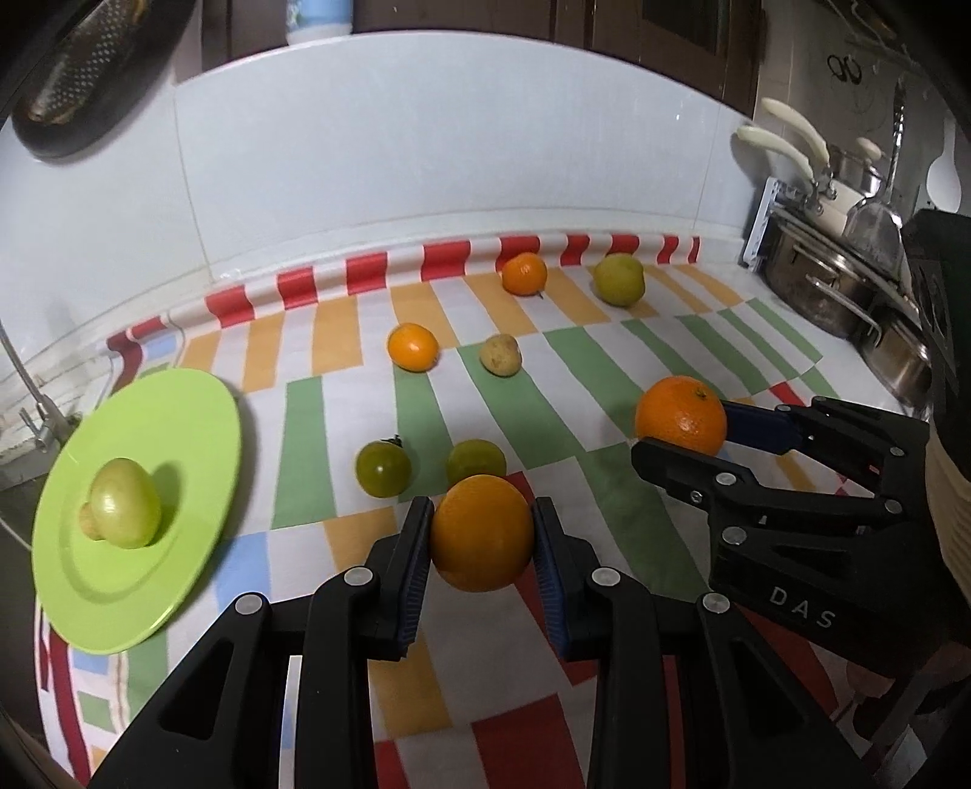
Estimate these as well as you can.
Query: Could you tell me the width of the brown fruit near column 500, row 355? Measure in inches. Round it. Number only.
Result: 1
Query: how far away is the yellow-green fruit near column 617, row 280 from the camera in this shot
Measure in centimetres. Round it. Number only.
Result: 30
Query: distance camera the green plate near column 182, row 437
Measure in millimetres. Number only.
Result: 191
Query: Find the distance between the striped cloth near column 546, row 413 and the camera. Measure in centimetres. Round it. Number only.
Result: 23
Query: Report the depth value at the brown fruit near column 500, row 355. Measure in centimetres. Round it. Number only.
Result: 23
